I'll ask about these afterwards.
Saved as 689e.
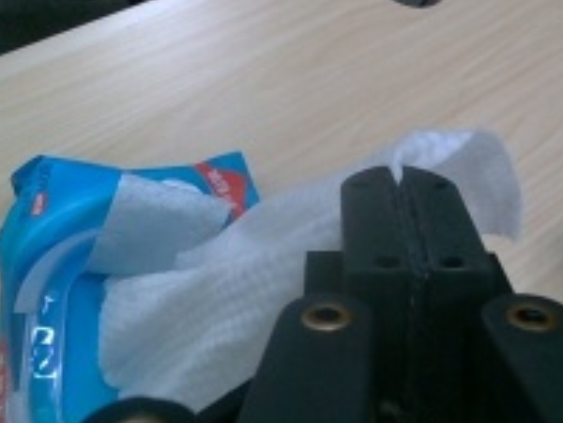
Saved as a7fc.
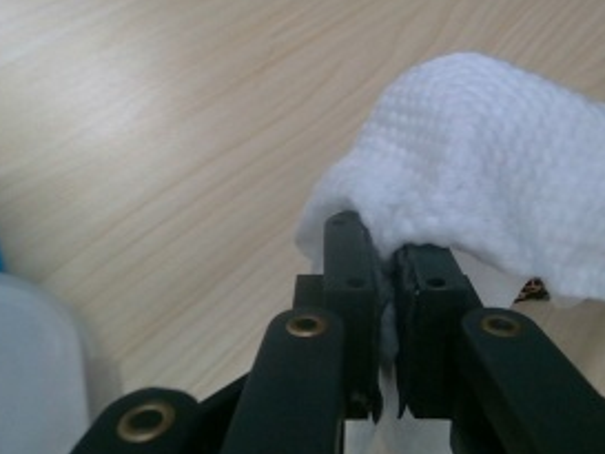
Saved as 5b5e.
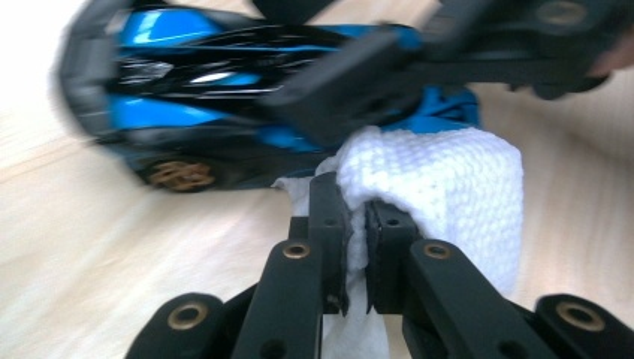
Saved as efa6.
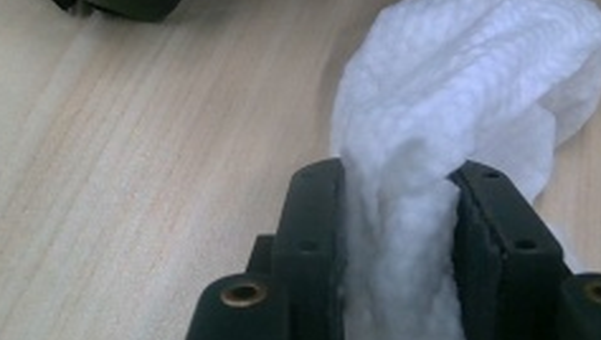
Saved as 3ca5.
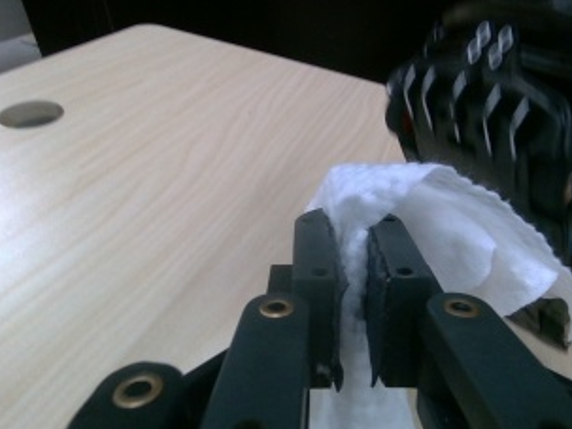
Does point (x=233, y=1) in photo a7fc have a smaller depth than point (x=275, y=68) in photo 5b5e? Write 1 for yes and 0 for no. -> 0
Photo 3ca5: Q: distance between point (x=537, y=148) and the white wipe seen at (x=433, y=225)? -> 3.4 cm
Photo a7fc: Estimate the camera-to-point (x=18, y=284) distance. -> 16.9 cm
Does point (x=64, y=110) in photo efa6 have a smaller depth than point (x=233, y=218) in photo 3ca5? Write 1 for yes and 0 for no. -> 1
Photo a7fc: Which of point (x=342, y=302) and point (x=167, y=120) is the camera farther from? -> point (x=167, y=120)
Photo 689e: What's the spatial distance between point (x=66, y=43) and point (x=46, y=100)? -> 4.9 cm
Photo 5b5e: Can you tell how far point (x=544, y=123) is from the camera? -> 16.9 cm
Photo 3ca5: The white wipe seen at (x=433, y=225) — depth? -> 10.2 cm
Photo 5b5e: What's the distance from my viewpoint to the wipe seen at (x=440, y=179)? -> 8.1 cm
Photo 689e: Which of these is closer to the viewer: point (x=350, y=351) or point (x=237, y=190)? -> point (x=350, y=351)
